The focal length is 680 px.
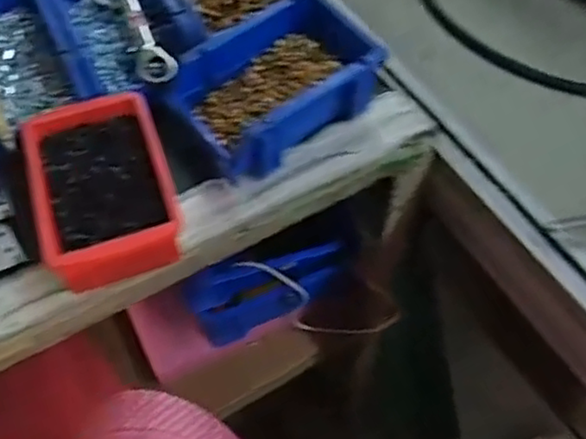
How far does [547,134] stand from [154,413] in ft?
1.401

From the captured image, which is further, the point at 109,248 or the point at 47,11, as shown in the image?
the point at 47,11

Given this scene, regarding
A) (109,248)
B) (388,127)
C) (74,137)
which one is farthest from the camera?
(388,127)

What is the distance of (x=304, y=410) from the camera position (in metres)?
1.432

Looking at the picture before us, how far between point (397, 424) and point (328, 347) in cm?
18.6

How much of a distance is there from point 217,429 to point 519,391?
468mm

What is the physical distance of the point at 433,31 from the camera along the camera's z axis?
69.2 centimetres

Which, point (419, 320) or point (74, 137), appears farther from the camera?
point (419, 320)

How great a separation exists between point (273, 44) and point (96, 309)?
0.887ft

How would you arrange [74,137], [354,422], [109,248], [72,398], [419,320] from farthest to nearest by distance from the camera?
1. [354,422]
2. [419,320]
3. [72,398]
4. [74,137]
5. [109,248]

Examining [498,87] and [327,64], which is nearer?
[327,64]

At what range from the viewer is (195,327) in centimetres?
84.5

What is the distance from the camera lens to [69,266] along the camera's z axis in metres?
0.479

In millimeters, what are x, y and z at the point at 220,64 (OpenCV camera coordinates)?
(-61, -131, 566)

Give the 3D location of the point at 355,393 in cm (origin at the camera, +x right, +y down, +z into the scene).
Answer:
(11.6, 33.1, 137.4)

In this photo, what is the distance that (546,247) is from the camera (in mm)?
573

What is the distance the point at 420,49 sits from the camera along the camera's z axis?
70.6 cm

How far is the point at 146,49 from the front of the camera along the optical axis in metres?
0.586

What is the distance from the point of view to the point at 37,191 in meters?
0.495

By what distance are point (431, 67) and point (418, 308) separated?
0.637 metres

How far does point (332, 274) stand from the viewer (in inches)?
33.97

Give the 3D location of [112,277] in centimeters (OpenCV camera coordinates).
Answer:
(-13.2, 4.2, 49.6)

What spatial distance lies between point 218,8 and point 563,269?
1.192 ft
